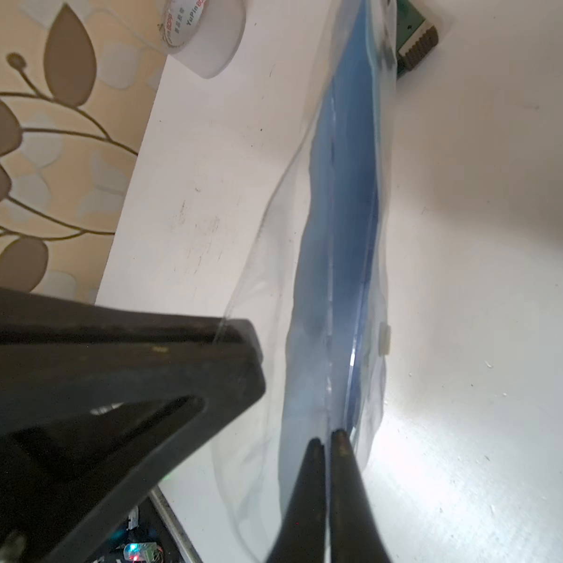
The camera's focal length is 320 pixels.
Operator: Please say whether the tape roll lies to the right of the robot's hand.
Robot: Nope
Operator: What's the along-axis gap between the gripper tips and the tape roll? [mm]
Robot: 342mm
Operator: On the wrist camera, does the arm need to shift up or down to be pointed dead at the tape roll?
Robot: Up
